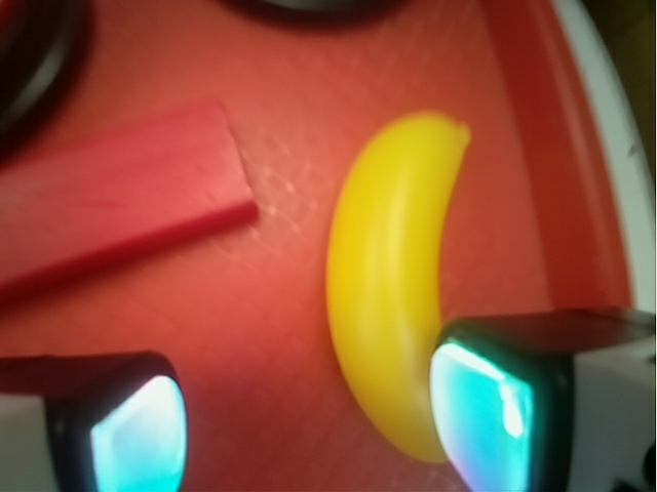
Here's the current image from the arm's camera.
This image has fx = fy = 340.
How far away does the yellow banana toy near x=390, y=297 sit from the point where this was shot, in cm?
7.9 cm
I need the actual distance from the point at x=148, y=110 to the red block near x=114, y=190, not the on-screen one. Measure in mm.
33 mm
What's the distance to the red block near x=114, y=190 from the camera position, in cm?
7.9 cm
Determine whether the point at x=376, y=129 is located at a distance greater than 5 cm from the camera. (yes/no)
Yes
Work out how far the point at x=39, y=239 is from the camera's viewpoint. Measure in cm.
7.6 cm
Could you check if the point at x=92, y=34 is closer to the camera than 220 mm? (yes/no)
Yes
